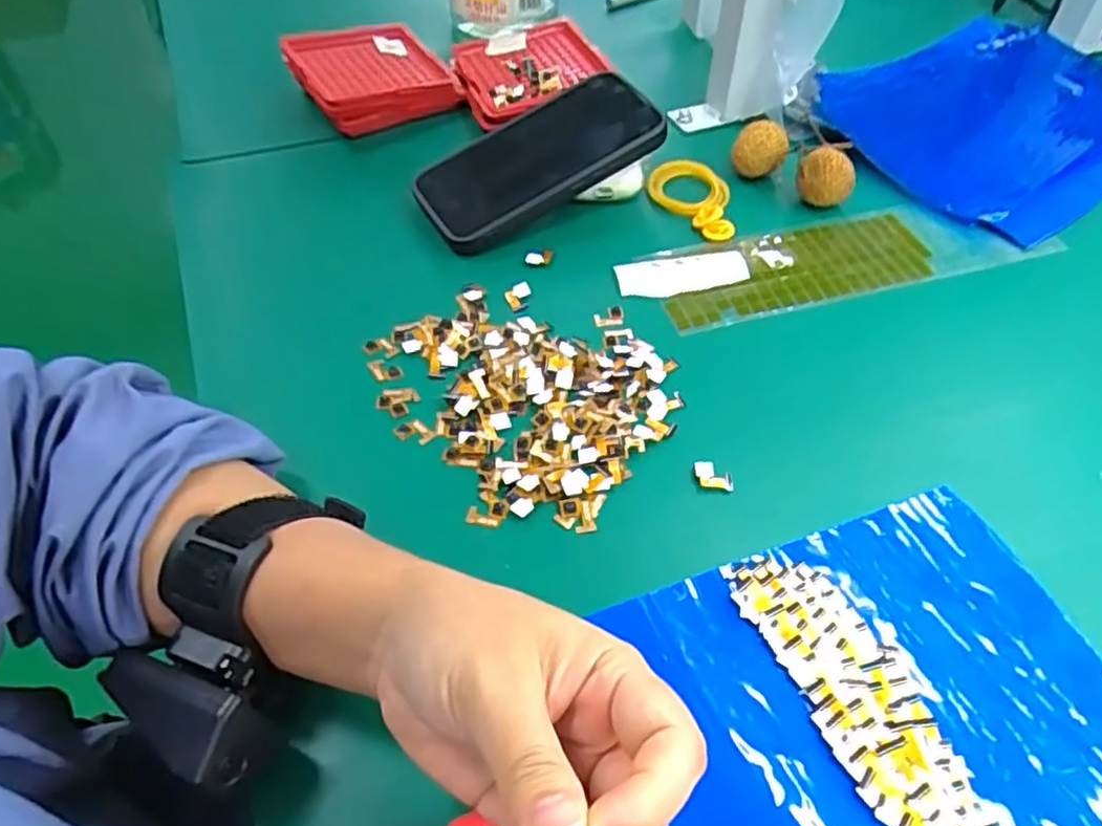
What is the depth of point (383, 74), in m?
0.503
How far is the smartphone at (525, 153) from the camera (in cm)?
46.0
